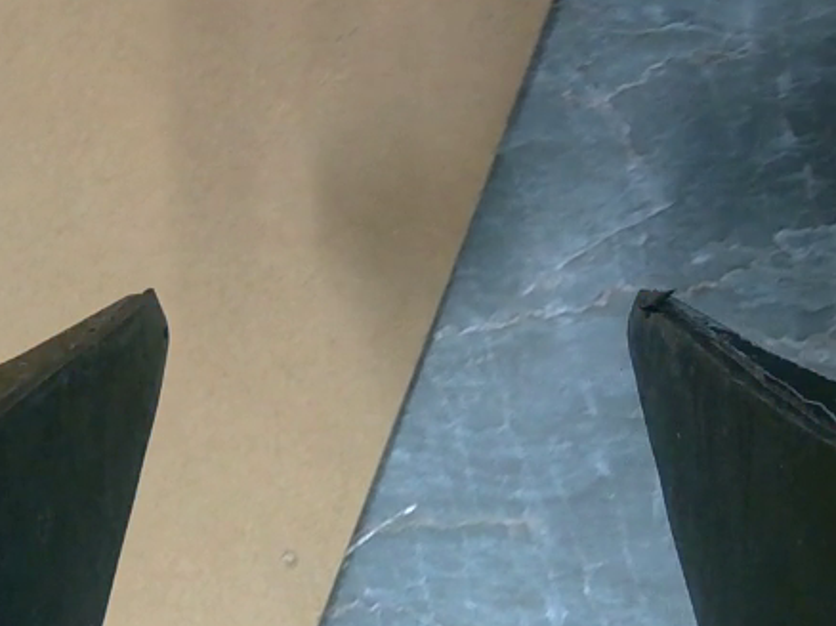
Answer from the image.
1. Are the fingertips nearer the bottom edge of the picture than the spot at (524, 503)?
No.
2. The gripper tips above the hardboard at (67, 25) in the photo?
No.
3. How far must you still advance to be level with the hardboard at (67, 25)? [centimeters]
8.6 centimeters.
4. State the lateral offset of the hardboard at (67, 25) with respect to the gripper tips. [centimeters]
Left by 8.3 centimeters.
